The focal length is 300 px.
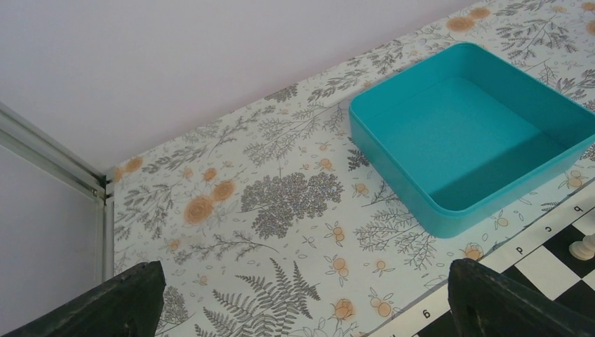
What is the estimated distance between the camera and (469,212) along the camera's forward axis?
10.40 inches

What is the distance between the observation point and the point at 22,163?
38.3 cm

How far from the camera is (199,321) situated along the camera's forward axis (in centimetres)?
32.1

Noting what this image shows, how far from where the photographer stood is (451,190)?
336 mm

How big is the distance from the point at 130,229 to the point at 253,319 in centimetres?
21.8

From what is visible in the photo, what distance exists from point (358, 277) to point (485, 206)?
0.137 meters

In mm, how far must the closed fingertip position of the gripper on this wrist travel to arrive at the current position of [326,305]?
232

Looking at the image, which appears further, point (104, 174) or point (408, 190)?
point (104, 174)

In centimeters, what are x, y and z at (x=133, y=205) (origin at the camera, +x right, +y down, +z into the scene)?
(-23.5, 5.4, 43.0)

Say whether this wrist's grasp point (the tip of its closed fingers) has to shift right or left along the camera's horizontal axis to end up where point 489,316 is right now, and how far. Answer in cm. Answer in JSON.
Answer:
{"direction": "right", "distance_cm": 4.5}

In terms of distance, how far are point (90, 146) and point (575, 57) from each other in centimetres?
69.8

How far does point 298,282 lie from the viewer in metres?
0.320

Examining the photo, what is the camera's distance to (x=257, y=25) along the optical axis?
0.423 meters

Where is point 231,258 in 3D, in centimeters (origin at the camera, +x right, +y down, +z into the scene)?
(-7.8, 10.5, 35.3)

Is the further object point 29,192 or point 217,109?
point 217,109

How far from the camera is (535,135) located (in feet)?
1.146

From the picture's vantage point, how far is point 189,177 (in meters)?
0.437

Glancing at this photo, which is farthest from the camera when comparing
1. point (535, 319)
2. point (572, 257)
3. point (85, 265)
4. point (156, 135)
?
point (156, 135)

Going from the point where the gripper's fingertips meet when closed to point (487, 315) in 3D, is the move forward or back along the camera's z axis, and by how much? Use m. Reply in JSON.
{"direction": "back", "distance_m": 0.020}

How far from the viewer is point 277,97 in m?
0.488

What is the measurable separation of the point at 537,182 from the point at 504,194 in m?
0.066

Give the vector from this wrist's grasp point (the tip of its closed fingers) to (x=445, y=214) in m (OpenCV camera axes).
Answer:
(0.130, 0.007, 0.175)

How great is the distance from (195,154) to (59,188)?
0.626 feet

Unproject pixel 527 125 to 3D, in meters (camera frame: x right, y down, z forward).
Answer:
(0.272, -0.050, 0.358)

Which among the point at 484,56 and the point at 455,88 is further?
the point at 455,88

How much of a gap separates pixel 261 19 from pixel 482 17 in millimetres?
356

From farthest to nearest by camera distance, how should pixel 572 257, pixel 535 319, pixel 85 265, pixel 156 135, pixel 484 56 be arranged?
pixel 156 135 → pixel 85 265 → pixel 484 56 → pixel 572 257 → pixel 535 319
